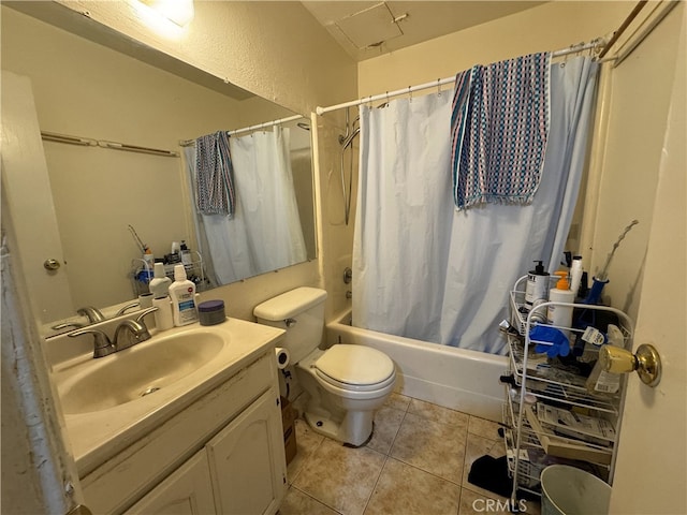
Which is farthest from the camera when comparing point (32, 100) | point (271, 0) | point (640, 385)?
point (271, 0)

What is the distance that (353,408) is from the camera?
4.26 feet

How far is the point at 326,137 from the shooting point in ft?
6.07

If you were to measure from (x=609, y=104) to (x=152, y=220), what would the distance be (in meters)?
2.03

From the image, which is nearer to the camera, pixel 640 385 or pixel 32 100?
pixel 640 385

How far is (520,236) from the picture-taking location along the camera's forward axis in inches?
56.2

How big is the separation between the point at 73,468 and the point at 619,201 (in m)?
1.71

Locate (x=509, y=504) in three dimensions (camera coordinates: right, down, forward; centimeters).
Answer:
(66, 98, 110)

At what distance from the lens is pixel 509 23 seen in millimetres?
1727

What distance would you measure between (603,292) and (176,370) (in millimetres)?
1714

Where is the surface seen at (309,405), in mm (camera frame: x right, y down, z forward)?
(-199, 870, 1638)

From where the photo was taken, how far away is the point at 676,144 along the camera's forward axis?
0.40m

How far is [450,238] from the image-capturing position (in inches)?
64.6

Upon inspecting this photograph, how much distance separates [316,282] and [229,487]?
3.86 feet

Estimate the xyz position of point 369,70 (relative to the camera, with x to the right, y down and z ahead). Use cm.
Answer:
(20, -146, 217)

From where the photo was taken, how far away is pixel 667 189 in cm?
42

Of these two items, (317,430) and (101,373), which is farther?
(317,430)

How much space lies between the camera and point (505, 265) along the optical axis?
148 centimetres

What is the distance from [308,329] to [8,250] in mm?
1348

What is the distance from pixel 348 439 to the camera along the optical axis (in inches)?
56.0

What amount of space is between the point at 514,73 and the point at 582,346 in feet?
3.99

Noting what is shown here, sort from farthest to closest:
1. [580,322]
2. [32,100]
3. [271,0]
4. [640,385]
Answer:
[271,0], [580,322], [32,100], [640,385]
